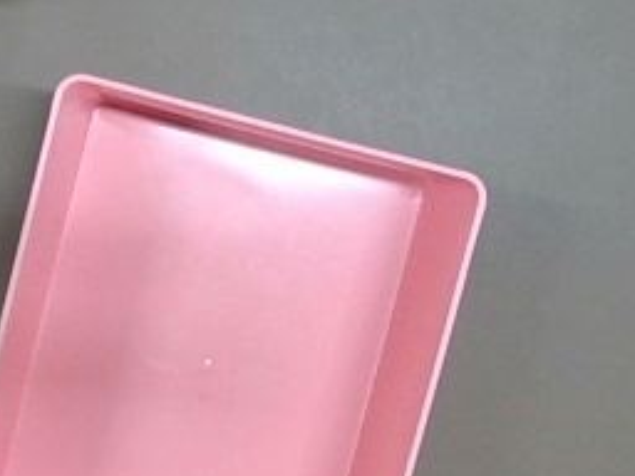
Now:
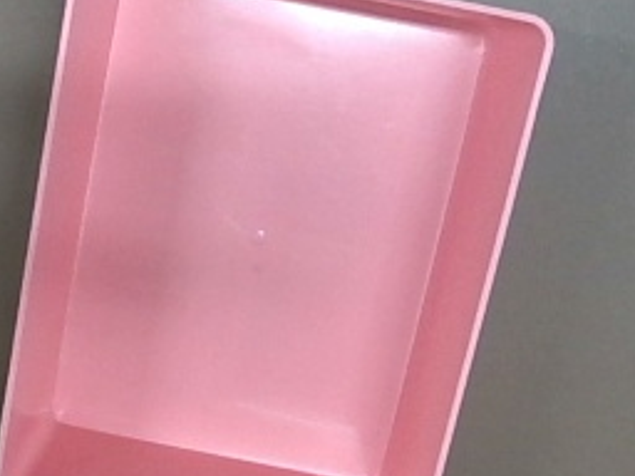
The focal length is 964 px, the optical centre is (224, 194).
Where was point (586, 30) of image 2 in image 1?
[511, 188]
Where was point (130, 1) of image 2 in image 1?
[97, 137]
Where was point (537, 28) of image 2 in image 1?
[470, 183]
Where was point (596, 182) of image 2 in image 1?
[520, 327]
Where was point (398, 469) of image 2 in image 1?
out of view
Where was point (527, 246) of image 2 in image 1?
[456, 385]
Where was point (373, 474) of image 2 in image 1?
out of view
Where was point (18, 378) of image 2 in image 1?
out of view
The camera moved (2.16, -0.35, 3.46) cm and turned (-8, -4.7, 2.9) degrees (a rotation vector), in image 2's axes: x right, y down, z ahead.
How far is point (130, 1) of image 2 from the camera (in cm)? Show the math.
Same point in image 1: (97, 137)
Lens distortion: small
With the camera's turn undone = (97, 137) rotated by (8, 4.7, -2.9) degrees = (169, 5)
Parallax in x = 169 - 130 = 39 px
Pixels from centre = 169 - 224 = -55 px
Depth = (focal length * move right - pixels from centre * move ahead) / parallax = (964 * 2.16 - (-55) * 3.46) / 39 = (2082.24 - (-190.3)) / 39 = 2272.54 / 39 = 58.3 cm
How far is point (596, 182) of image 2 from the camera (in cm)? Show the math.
Same point in image 1: (520, 327)
Lens distortion: small
With the camera's turn undone = (520, 327) rotated by (8, 4.7, -2.9) degrees = (609, 176)
Parallax in x = 609 - 596 = 13 px
Pixels from centre = 609 - 224 = 385 px
Depth = (focal length * move right - pixels from centre * move ahead) / parallax = (964 * 2.16 - 385 * 3.46) / 13 = (2082.24 - 1332.1) / 13 = 750.14 / 13 = 57.7 cm
